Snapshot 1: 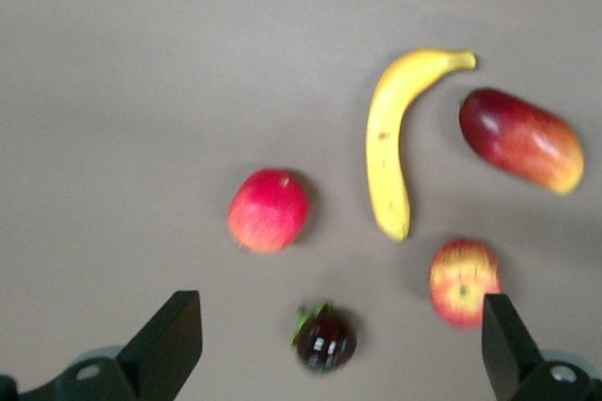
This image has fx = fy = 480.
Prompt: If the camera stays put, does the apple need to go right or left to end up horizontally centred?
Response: left

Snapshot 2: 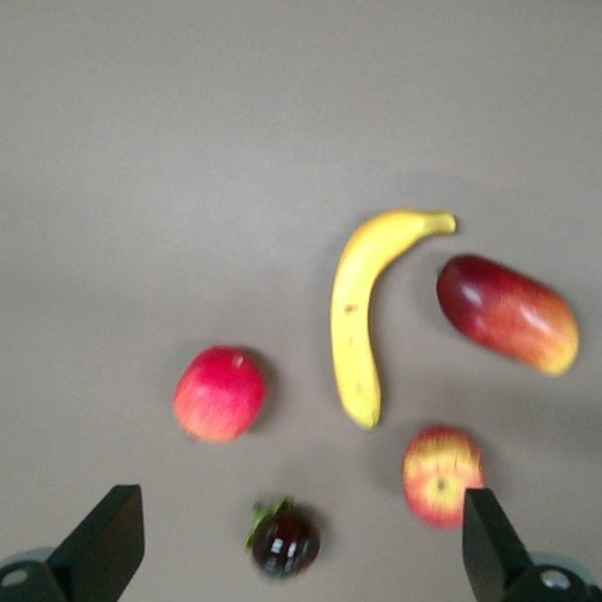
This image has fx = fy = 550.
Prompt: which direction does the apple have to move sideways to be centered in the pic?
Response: left

